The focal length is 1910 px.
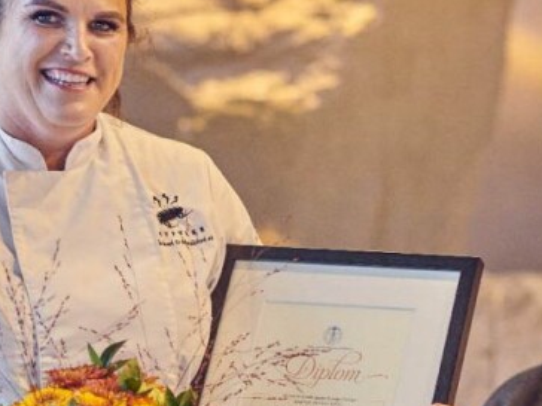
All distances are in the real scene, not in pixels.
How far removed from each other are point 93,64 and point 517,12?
3715mm

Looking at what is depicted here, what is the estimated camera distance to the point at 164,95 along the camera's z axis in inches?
232

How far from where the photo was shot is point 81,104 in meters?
2.35

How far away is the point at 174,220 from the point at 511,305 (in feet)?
11.7

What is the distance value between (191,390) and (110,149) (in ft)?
1.25

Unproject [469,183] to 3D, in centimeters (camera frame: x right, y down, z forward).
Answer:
(62, -6, 593)

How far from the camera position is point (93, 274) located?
238cm

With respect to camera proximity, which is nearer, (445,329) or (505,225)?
(445,329)

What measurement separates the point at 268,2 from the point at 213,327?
3.51 meters

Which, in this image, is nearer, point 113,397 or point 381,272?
point 113,397

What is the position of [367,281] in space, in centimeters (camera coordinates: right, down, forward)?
(13, 11, 254)

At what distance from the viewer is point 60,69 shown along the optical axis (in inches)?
91.7

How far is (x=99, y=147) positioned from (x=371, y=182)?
3496mm

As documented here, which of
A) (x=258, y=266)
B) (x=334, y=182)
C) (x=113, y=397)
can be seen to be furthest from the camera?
(x=334, y=182)

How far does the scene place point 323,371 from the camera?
2515 mm

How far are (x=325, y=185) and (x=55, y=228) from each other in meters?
3.58

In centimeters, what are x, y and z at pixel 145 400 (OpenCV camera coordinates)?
(-14, 22, 215)

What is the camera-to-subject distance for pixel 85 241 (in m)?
2.38

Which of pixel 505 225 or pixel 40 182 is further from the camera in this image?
pixel 505 225

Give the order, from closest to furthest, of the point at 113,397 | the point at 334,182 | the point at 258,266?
the point at 113,397 → the point at 258,266 → the point at 334,182

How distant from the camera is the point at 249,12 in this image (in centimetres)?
590

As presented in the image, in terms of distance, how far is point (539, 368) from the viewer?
2.96m

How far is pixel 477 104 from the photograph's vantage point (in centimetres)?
590
